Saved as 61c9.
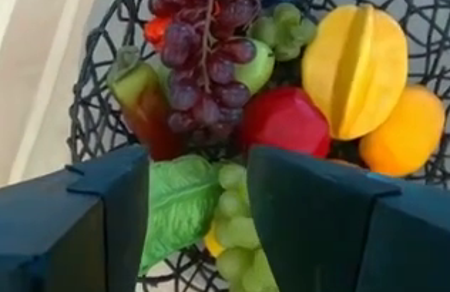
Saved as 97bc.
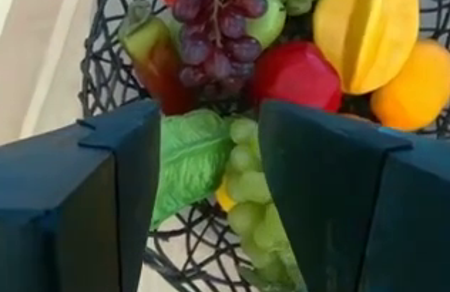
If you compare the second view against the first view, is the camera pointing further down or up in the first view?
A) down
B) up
B)
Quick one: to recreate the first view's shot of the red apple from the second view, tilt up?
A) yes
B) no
A)
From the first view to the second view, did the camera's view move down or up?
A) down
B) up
A)
